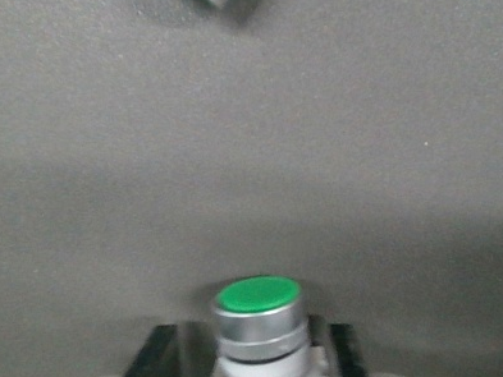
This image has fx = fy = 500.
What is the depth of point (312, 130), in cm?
15.6
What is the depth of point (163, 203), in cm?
15.9
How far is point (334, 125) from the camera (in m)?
0.156
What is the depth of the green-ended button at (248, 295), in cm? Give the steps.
True size ≈ 2.3 cm
Edge pixels: (218, 301), (298, 287)
Size in the image = sqrt((298 - 218)^2 + (301 - 287)^2) = 81 px
Distance = focal length * true size / size in the image = 500 * 2.3 / 81 = 14.2 cm
